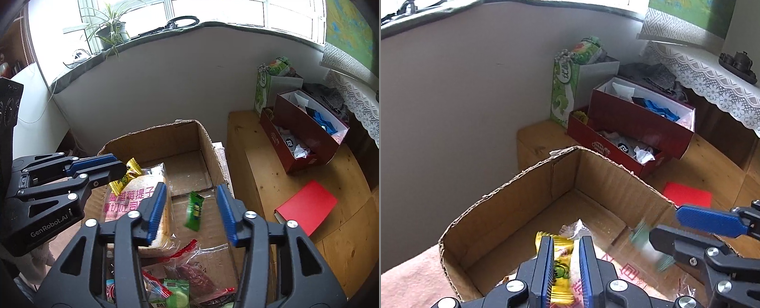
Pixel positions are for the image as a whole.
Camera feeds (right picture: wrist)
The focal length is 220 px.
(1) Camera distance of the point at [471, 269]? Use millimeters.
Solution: 171
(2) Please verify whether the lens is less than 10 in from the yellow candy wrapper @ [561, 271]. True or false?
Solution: True.
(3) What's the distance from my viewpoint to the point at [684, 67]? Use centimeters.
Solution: 85.4
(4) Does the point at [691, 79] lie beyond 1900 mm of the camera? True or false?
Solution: False.
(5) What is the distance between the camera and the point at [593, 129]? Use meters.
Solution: 0.707
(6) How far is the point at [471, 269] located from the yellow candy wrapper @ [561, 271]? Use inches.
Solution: 3.9
